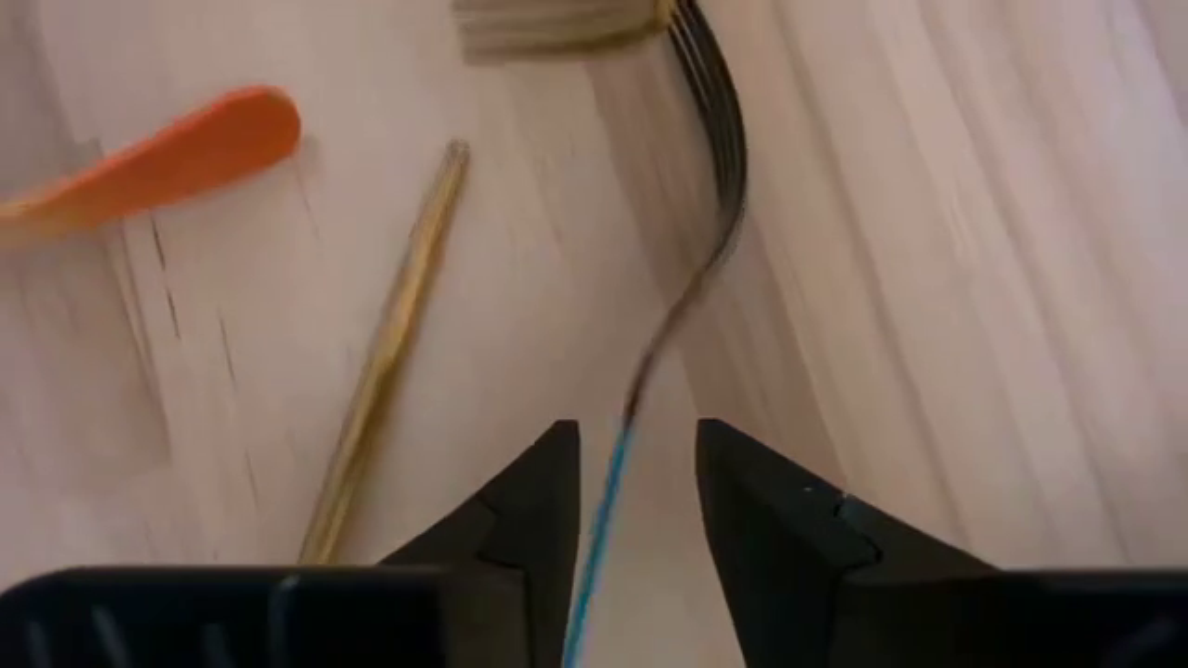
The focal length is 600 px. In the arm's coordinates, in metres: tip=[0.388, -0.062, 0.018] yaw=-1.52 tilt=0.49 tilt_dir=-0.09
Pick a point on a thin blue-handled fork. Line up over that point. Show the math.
Thin blue-handled fork: pixel (648, 372)
Where the gripper would land: (629, 434)
Offset right in the picture: about 0.004 m
Offset up in the picture: about 0.014 m
Picture right, in the arm's axes = (cos(yaw), sin(yaw)) = (cos(-1.52), sin(-1.52)) = (0.051, -0.999)
Picture up, in the arm's axes = (-sin(yaw), cos(yaw)) = (0.999, 0.051)
Move = offset right * picture right + offset up * picture up = 0.004 * (0.051, -0.999) + 0.014 * (0.999, 0.051) = (0.014, -0.003) m
New position = tip + move = (0.388, -0.062) + (0.014, -0.003) = (0.402, -0.065) m
Distance to move = sqrt(0.014^2 + (-0.003)^2) = 0.014 m
Lined up before the move (within 0.02 m)? 0.014 < 0.02, so yes
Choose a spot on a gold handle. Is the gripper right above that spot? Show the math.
Gold handle: pixel (381, 372)
Where the gripper would land: (629, 434)
Offset right in the picture: about -0.054 m
Offset up in the picture: about 0.014 m
Picture right, in the arm's axes = (cos(yaw), sin(yaw)) = (cos(-1.52), sin(-1.52)) = (0.051, -0.999)
Picture up, in the arm's axes = (-sin(yaw), cos(yaw)) = (0.999, 0.051)
Move = offset right * picture right + offset up * picture up = -0.054 * (0.051, -0.999) + 0.014 * (0.999, 0.051) = (0.011, 0.055) m
New position = tip + move = (0.388, -0.062) + (0.011, 0.055) = (0.399, -0.007) m
Distance to move = sqrt(0.011^2 + 0.055^2) = 0.056 m
Lined up (within 0.02 m)? 0.056 >= 0.02, so no
